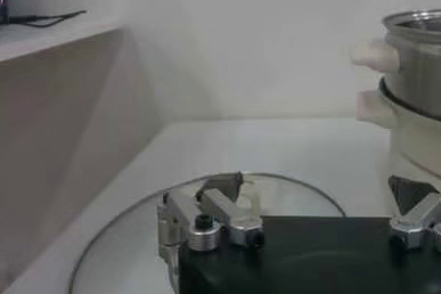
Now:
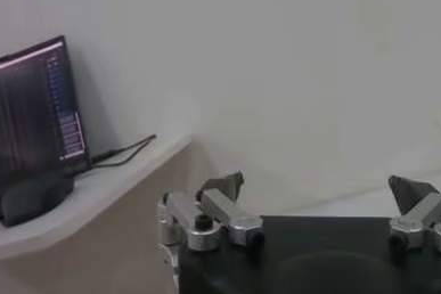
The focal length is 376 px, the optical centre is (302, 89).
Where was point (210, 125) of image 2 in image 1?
[145, 16]
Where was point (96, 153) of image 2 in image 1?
[17, 13]
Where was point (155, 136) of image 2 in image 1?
[85, 11]
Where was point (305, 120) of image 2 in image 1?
[240, 35]
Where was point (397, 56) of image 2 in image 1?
out of view
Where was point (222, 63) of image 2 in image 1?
out of view
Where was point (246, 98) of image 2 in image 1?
out of view
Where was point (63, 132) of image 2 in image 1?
out of view
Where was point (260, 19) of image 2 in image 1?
out of view
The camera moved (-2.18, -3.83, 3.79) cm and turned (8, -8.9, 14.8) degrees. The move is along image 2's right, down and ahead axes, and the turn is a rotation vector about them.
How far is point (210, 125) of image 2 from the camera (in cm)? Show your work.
Match in image 1: (145, 16)
Lens distortion: small
Corrected for the turn = (145, 16) rotated by (-8, 8.9, -14.8) degrees = (205, 104)
Disparity in y = 104 − 125 = -21 px
Pixels from centre = 104 − 89 = 15 px
Depth = (focal length × move down − pixels from centre × move ahead) ÷ disparity = (376 × (-3.83) − 15 × 3.79) ÷ (-21) = (-1440.08 − 56.85) ÷ (-21) = -1496.93 ÷ (-21) = 71.3 cm
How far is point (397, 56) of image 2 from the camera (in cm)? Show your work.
Match in image 1: out of view, so can't triangulate
Depth ≈ 64.6 cm
